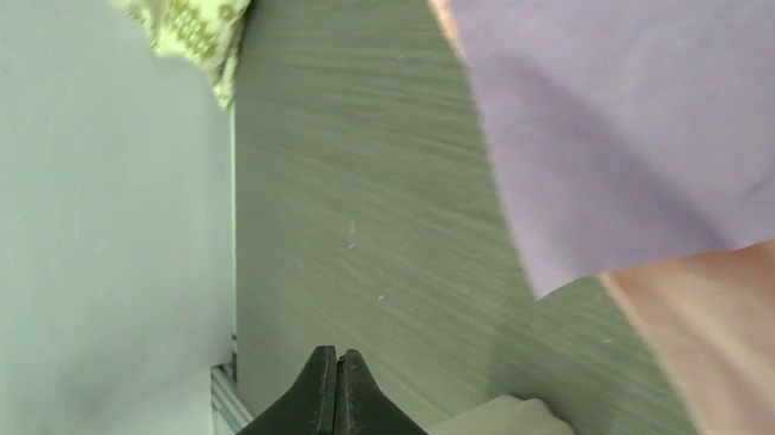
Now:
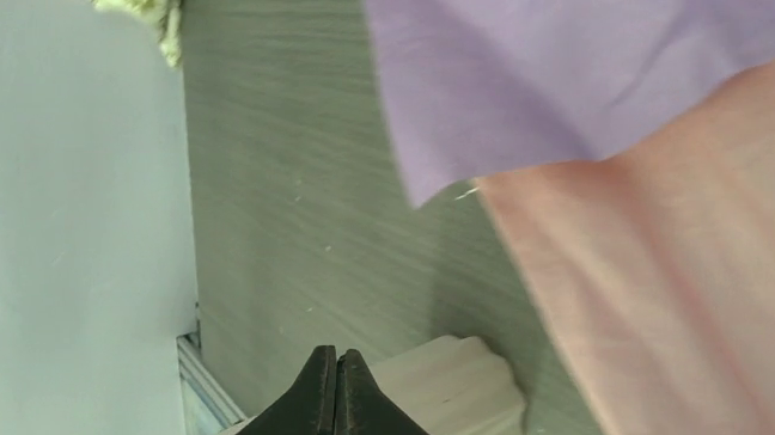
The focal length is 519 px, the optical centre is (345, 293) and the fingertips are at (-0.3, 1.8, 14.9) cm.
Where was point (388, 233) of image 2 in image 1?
[446, 289]
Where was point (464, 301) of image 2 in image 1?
[526, 363]
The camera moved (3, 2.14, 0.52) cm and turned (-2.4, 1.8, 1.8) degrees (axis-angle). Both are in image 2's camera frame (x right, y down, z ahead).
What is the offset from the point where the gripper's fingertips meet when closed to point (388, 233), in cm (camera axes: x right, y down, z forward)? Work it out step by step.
In image 1: (446, 289)
Lens distortion: small
Without the rotation = (446, 289) rotated by (2.4, -1.8, -1.8) degrees = (429, 264)
Parallax in x = 429 - 388 = 41 px
Pixels from centre = 429 - 345 = 84 px
Depth = (focal length * move right - pixels from centre * move ahead) / parallax = (519 * 3 - 84 * 0.52) / 41 = (1557 - 43.68) / 41 = 1513.32 / 41 = 36.9 cm
Right of the camera = (x - centre x) * depth / focal length = (388 - 345) * 36.9 / 519 = 3.1 cm
Down from the camera = (y - centre y) * depth / focal length = (233 - 293) * 36.9 / 519 = -4.3 cm
Offset = (right, down, depth) - fingertips = (3.1, -4.3, 36.9) - (-0.3, 1.8, 14.9) = (3.4, -6.1, 22.0) cm
Between the fingers? no
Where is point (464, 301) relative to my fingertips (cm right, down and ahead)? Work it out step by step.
In image 1: (526, 363)
Lens distortion: small
Without the rotation = (526, 363) rotated by (2.4, -1.8, -1.8) degrees = (509, 335)
Parallax in x = 509 - 464 = 45 px
Pixels from centre = 509 - 345 = 164 px
Depth = (focal length * move right - pixels from centre * move ahead) / parallax = (519 * 3 - 164 * 0.52) / 45 = (1557 - 85.28) / 45 = 1471.72 / 45 = 32.7 cm
Right of the camera = (x - centre x) * depth / focal length = (464 - 345) * 32.7 / 519 = 7.5 cm
Down from the camera = (y - centre y) * depth / focal length = (301 - 293) * 32.7 / 519 = 0.5 cm
Offset = (right, down, depth) - fingertips = (7.5, 0.5, 32.7) - (-0.3, 1.8, 14.9) = (7.8, -1.3, 17.8) cm
Between the fingers? no
